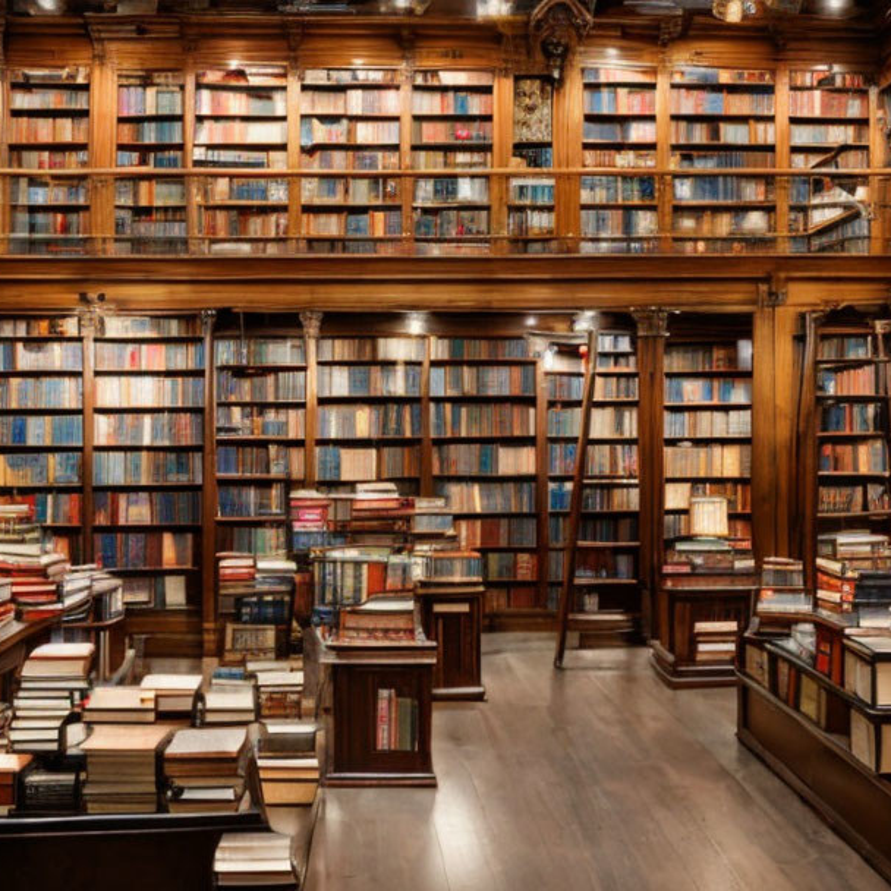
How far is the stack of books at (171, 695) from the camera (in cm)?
226.6
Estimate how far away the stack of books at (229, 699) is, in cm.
233.6
